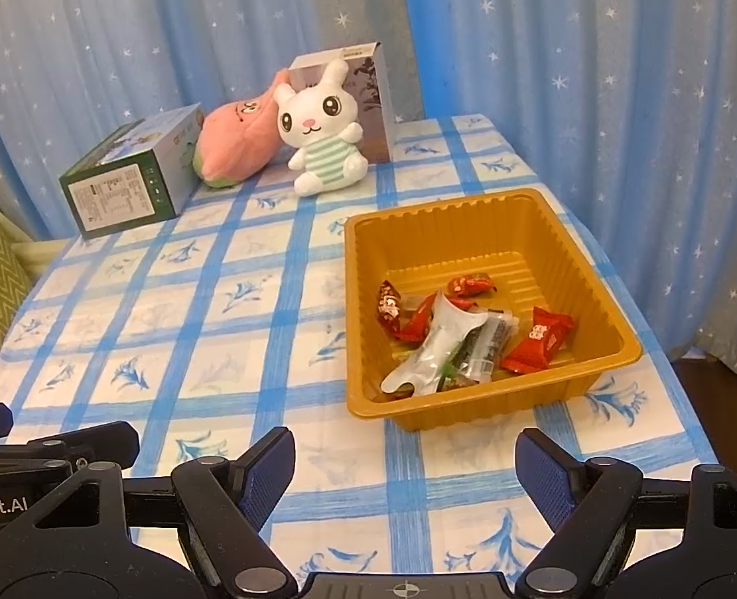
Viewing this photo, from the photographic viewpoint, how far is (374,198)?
687mm

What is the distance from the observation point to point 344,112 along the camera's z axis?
670 millimetres

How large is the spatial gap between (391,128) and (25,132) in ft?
3.832

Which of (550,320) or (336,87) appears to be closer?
(550,320)

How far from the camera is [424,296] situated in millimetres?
507

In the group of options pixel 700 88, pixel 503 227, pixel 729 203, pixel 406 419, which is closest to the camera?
pixel 406 419

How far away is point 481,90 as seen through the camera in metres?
0.887

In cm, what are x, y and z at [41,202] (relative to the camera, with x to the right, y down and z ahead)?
(-105.9, -31.9, 133.8)

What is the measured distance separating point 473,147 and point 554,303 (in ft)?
1.357

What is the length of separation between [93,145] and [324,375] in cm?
112.9

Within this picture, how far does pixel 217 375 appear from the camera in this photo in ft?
1.557

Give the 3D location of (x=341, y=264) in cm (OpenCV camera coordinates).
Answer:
(-3.2, -4.1, 58.0)

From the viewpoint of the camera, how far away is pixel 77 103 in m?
1.090

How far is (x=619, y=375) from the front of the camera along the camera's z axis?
15.02 inches

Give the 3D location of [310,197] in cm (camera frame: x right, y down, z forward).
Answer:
(-8.7, -15.0, 72.2)

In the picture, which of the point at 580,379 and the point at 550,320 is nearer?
the point at 580,379

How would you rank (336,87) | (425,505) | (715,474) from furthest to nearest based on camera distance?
1. (336,87)
2. (425,505)
3. (715,474)

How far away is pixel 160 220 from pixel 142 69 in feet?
1.527

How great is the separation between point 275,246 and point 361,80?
0.284 m

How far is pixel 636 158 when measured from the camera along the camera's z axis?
857 mm

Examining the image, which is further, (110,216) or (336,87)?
(110,216)

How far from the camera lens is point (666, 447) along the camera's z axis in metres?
0.317

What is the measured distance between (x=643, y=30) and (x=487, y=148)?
14.87 inches
